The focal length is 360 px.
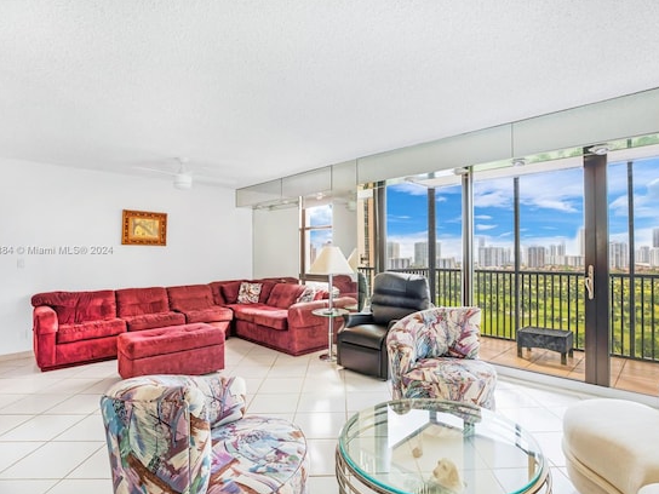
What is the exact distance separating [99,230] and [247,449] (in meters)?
4.83

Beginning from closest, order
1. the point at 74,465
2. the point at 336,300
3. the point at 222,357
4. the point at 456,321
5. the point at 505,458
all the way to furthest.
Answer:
the point at 505,458 → the point at 74,465 → the point at 456,321 → the point at 222,357 → the point at 336,300

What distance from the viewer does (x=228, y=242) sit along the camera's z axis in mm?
6628

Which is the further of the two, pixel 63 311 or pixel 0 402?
pixel 63 311

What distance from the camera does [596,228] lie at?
119 inches

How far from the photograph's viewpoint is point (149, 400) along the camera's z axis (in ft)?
3.82

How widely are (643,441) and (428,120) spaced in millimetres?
2668

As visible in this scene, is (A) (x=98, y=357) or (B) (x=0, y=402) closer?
(B) (x=0, y=402)

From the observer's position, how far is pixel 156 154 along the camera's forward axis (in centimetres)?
434

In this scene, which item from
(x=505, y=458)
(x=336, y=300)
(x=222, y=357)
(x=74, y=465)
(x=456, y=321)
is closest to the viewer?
(x=505, y=458)

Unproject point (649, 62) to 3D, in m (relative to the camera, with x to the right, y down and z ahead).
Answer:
(2.03, -1.17, 2.18)

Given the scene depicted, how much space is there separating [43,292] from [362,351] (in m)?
4.21

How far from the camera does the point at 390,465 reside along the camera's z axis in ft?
4.96

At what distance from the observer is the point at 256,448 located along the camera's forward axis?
4.98 feet

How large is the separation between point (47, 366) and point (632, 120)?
597 centimetres

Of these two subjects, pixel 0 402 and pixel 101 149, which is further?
pixel 101 149

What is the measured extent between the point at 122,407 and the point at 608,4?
2678mm

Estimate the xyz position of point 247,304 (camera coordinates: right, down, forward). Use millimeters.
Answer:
(-1305, 929, 5815)

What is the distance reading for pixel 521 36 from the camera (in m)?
1.94

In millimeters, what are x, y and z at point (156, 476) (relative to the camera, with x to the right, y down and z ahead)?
(-554, 740, 1170)

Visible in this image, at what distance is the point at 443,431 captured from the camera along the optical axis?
5.85 ft

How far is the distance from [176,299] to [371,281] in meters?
2.98

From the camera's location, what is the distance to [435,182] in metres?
4.88
